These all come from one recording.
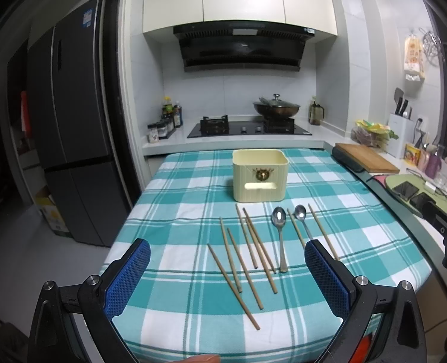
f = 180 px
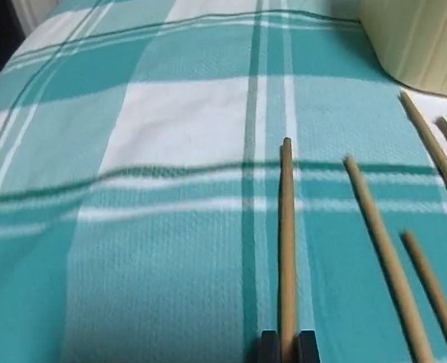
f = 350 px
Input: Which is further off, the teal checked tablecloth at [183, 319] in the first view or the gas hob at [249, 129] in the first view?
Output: The gas hob
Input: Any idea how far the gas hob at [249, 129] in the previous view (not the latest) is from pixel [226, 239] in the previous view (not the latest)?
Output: 851 mm
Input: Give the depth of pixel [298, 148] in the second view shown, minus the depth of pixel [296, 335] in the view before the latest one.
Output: -28 mm
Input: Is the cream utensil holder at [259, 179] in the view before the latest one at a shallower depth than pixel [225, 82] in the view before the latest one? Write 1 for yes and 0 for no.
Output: 1
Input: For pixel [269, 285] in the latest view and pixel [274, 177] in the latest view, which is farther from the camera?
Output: Pixel [274, 177] in the latest view
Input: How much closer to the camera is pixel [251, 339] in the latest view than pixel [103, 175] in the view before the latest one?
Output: 834 mm
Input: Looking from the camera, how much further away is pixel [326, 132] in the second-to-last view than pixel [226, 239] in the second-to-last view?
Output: 697 mm
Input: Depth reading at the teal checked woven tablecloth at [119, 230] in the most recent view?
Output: 150 mm
